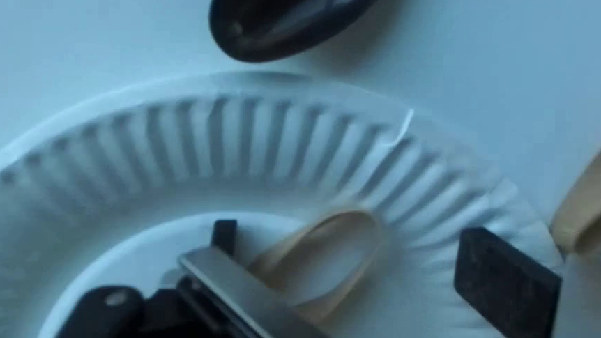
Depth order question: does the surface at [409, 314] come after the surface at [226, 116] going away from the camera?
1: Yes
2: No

1

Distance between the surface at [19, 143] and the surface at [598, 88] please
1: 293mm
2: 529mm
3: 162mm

3

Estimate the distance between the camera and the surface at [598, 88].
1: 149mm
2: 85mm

1

